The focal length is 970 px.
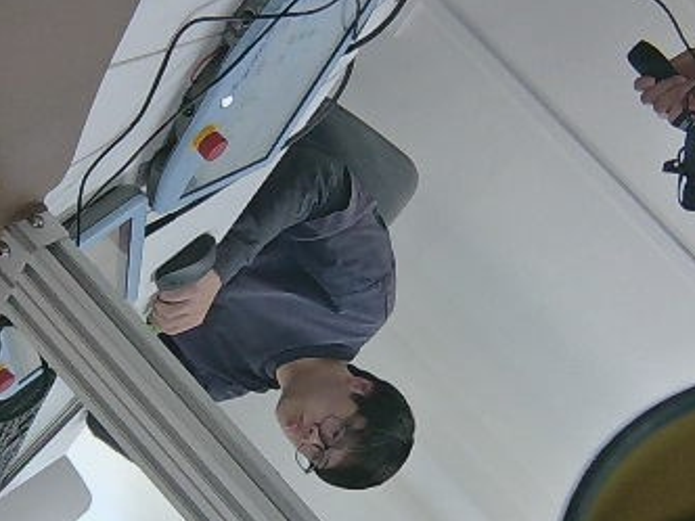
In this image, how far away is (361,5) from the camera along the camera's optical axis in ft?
3.307

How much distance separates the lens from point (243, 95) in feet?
3.088

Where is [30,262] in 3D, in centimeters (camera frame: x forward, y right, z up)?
(56.1, -18.5, -0.1)

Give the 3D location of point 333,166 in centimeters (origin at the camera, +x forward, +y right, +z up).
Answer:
(161.4, -2.3, 15.4)

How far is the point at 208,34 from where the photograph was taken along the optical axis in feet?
2.808

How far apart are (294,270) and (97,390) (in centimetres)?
113.3

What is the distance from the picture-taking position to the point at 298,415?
170.3cm

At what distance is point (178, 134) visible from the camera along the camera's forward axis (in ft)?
3.087

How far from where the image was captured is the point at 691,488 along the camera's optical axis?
0.152 metres

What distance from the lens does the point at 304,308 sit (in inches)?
66.94

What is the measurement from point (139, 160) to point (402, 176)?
83.7 centimetres

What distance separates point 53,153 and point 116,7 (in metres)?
0.105

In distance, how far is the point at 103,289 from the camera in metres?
0.568

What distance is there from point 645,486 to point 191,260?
1.244 meters

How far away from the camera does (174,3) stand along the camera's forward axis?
2.499 feet

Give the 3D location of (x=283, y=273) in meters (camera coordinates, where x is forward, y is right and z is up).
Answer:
(1.696, -0.112, -0.022)

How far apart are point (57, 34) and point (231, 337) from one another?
1.314 meters
